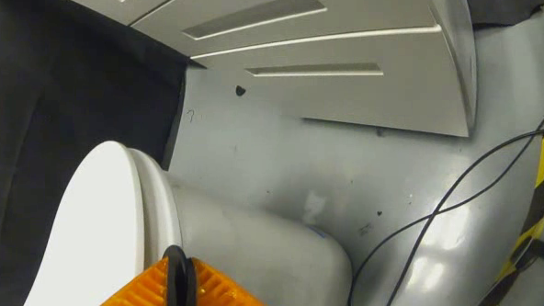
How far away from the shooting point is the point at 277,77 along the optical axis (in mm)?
437

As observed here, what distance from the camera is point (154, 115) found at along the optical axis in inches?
43.28

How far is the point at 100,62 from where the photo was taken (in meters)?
0.91

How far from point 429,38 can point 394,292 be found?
1.490 ft

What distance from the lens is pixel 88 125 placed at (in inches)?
34.93

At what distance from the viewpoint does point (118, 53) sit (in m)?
0.96

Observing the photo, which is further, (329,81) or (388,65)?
(329,81)

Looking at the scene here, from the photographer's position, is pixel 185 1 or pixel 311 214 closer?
pixel 185 1

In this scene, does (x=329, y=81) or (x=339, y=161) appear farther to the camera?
(x=339, y=161)

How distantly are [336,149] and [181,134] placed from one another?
26.30 inches

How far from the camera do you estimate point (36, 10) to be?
0.70 meters

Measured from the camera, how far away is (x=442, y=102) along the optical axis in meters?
0.32

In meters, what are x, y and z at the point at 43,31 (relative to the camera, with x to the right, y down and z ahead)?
(-0.755, -0.485, 0.730)

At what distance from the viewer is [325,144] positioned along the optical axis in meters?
0.67

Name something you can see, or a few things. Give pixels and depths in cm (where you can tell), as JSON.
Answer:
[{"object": "grey floor", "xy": [325, 177], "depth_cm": 64.2}, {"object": "white toilet lid", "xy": [99, 222]}, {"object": "bowl", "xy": [269, 255]}]

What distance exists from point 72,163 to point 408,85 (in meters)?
0.98

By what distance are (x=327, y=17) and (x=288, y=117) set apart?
527 millimetres

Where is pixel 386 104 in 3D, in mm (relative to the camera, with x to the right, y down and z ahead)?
(165, -74, 402)
